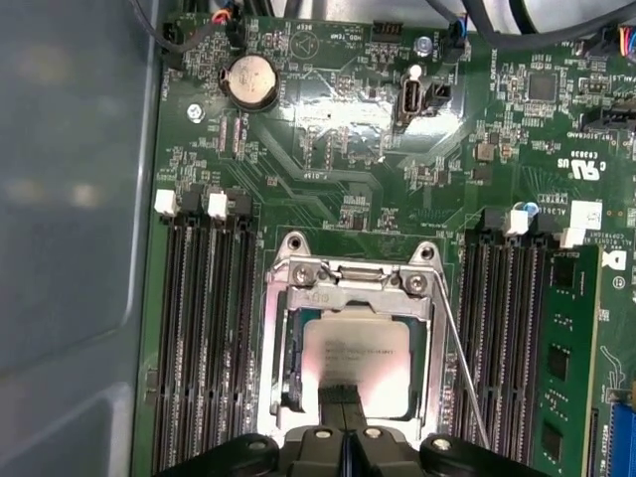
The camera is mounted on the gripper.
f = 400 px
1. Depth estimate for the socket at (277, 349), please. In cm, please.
around 16.3 centimetres
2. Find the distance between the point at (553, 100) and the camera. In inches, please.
around 6.5 inches
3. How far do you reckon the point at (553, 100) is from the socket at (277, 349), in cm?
around 15.7 centimetres
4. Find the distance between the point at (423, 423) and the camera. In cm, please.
around 16.2 centimetres
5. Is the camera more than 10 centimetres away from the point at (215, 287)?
yes
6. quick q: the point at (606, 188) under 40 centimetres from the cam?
yes
